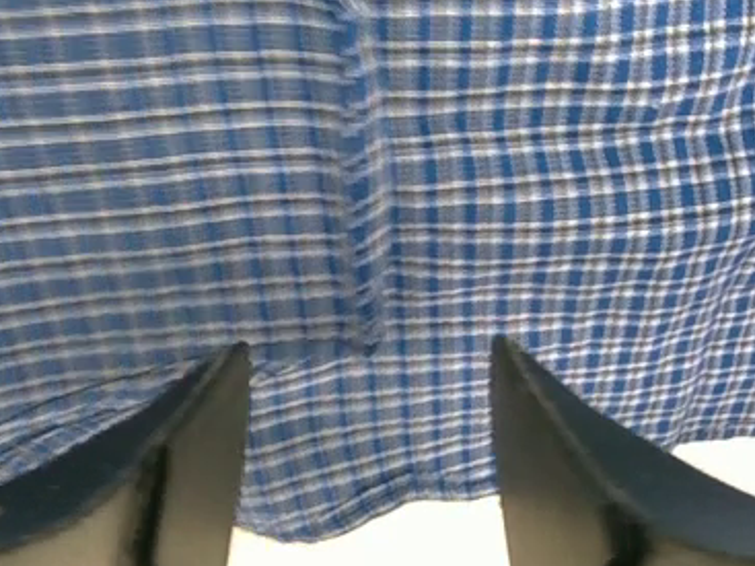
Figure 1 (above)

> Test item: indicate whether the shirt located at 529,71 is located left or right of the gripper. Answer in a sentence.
The shirt located at 529,71 lies to the gripper's right.
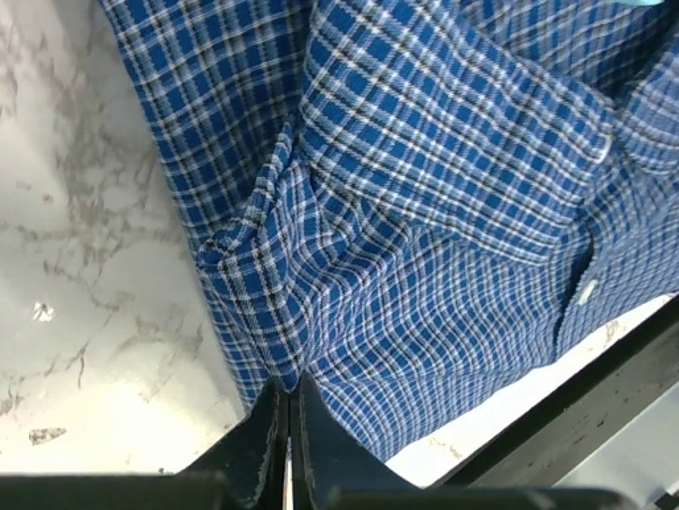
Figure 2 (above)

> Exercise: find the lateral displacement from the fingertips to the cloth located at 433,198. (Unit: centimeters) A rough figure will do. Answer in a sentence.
Seen from the wrist camera, the cloth located at 433,198 is offset from the fingertips by 4 cm to the right.
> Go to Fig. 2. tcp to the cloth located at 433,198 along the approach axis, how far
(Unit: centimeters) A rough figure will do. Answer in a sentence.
The along-axis distance from the fingertips to the cloth located at 433,198 works out to 5 cm.
